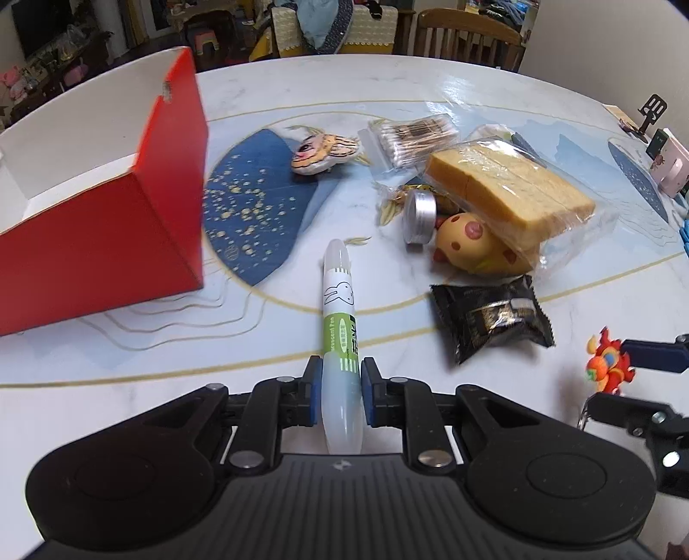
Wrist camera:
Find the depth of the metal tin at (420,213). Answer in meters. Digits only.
0.21
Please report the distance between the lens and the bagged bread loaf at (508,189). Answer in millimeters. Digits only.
171
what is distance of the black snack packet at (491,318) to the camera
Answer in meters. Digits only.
0.18
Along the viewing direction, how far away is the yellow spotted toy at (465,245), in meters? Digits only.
0.19
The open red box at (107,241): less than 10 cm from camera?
nope
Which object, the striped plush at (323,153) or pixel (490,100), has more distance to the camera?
pixel (490,100)
